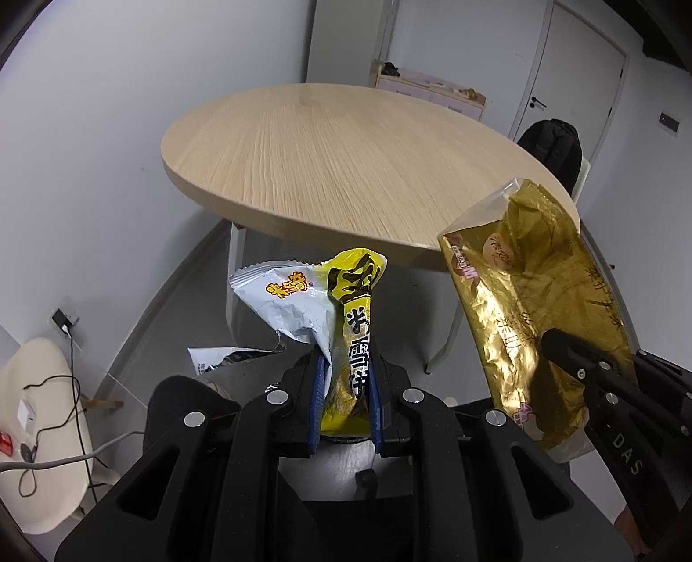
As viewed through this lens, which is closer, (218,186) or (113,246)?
(218,186)

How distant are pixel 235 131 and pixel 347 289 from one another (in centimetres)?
33.4

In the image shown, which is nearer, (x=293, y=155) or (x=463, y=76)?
(x=293, y=155)

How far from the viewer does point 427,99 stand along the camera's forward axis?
1.508 metres

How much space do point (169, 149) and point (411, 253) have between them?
328 mm

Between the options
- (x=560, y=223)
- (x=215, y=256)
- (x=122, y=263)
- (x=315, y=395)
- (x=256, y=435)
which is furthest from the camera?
(x=215, y=256)

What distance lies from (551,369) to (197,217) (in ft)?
3.930

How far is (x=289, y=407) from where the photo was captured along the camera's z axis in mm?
74

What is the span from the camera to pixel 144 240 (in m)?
0.726

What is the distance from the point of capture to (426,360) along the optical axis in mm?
928

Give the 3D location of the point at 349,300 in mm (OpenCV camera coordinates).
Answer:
(1, 8, 105)

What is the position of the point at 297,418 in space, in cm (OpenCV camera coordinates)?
(-1.4, 4.0, 7.1)

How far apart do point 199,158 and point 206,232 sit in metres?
0.975

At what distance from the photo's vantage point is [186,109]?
66.7cm

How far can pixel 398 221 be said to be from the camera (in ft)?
0.675

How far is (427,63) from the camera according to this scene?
62.54 inches

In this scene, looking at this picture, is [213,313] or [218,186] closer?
[218,186]

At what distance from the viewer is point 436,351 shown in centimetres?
95.8

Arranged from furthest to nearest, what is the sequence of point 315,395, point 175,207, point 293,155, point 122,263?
point 175,207
point 122,263
point 293,155
point 315,395

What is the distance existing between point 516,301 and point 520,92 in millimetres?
2535

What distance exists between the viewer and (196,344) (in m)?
0.837

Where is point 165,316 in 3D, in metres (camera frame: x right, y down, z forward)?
(-0.702, 0.138, 0.879)

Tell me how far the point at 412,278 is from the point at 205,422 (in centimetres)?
118.2
